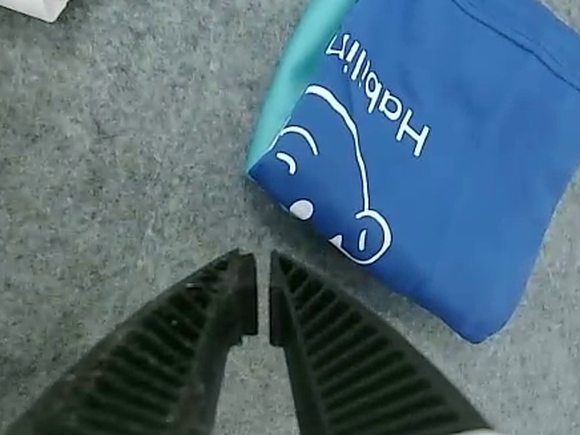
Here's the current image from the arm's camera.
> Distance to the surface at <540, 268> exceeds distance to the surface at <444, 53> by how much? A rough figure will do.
Approximately 104 millimeters.
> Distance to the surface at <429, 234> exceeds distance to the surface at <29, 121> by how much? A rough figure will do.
Approximately 65 millimeters.
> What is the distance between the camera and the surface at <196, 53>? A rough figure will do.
I'd say 275 millimeters.
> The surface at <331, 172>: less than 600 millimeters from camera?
Yes
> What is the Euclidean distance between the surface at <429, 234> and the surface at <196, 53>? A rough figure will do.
Looks like 143 millimeters.
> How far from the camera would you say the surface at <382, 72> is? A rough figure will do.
The camera is 298 millimeters from the surface at <382, 72>.
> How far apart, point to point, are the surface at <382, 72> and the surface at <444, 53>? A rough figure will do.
41 millimeters or so.
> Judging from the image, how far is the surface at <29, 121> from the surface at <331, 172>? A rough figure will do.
I get 127 millimeters.
